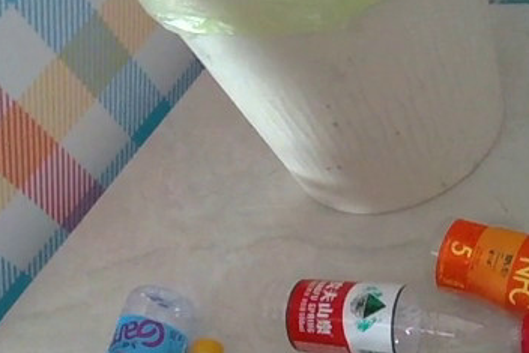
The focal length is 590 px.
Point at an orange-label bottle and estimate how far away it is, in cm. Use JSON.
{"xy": [498, 265], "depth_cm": 41.8}
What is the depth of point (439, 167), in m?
0.521
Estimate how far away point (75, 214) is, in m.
0.899
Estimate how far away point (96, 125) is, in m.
0.881
